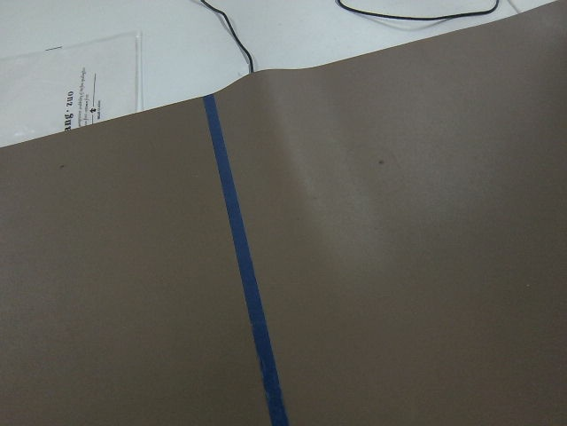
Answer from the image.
[request] What's the range from the camera to pixel (x=265, y=343)?
(A) 44.6 cm
(B) 26.8 cm
[reply] B
[request] Work out which of pixel (x=485, y=356) and pixel (x=252, y=250) is closer to the camera.
(A) pixel (x=252, y=250)
(B) pixel (x=485, y=356)
[reply] B
[request] Depth estimate for pixel (x=426, y=132), please.
(A) 16.9 cm
(B) 33.3 cm
[reply] B
[request] how far away is pixel (x=308, y=161) from pixel (x=407, y=227)
(A) 9.3 cm
(B) 2.7 cm
(C) 1.5 cm
(D) 5.0 cm
[reply] A
[request] Distance of pixel (x=407, y=227) from the lens?
(A) 29.6 cm
(B) 14.6 cm
(C) 60.2 cm
[reply] A
[request] Checking: how far is pixel (x=376, y=295) from my camera right now?
(A) 42.3 cm
(B) 18.0 cm
(C) 27.6 cm
(D) 11.7 cm
[reply] C
[request] Estimate the distance between the camera and pixel (x=308, y=161).
(A) 33.0 cm
(B) 17.2 cm
[reply] A
[request] Please determine how far apart pixel (x=376, y=295) and pixel (x=485, y=356) are.
(A) 4.9 cm
(B) 7.3 cm
[reply] B
